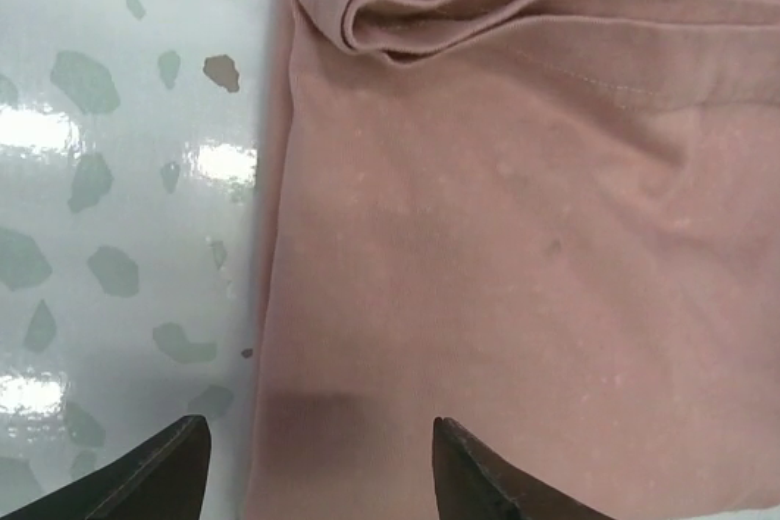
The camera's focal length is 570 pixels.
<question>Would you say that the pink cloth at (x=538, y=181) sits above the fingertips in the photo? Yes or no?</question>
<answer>yes</answer>
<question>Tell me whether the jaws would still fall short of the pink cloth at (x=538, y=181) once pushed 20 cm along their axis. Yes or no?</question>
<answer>no</answer>
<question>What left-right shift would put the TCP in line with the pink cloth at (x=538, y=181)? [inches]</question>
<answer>2.7 in right</answer>
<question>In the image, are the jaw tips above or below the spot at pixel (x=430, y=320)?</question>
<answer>below</answer>
